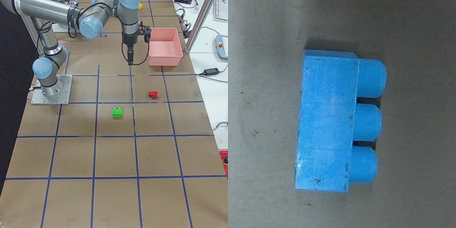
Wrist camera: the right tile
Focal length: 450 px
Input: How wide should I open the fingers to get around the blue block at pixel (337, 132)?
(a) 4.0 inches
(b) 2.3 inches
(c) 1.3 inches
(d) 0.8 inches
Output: b
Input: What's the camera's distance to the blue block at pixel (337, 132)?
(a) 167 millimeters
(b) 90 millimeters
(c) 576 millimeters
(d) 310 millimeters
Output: d
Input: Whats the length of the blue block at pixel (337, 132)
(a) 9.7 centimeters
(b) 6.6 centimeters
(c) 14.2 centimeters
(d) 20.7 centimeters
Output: a
